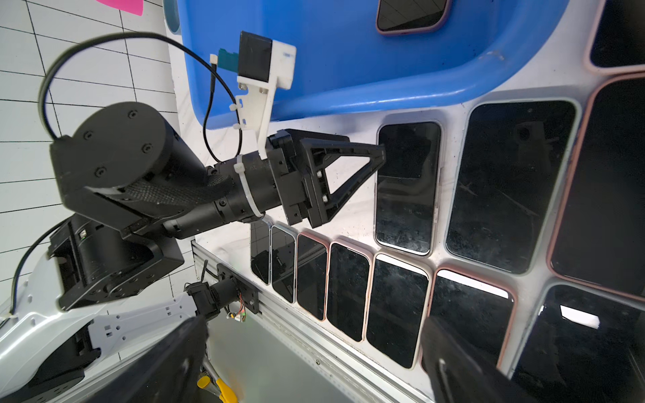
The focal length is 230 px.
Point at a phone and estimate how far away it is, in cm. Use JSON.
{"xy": [401, 15], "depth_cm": 23.9}
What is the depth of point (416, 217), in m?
0.271
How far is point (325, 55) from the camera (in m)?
0.317
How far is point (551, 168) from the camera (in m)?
0.190
